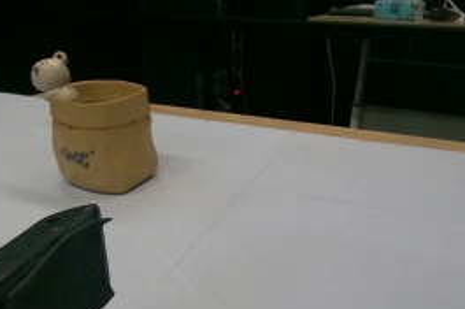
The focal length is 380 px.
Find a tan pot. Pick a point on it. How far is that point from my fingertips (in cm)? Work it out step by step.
Where the fingertips would meet: at (290, 229), depth ~ 11.2 cm
Tan pot: at (104, 136), depth ~ 28.8 cm
Forward = object depth - fingertip depth = 28.8 - 11.2 = 17.6 cm
Right of the fingertips ~ -12.7 cm
Down from the fingertips ~ -6.0 cm
Straight-line distance = sqrt(forward**2 + right**2 + down**2) = sqrt(17.6**2 + (-12.7)**2 + (-6.0)**2) = 22.5 cm
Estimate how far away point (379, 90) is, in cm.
163.9
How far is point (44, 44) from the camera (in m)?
1.341
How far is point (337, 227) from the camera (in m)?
0.273
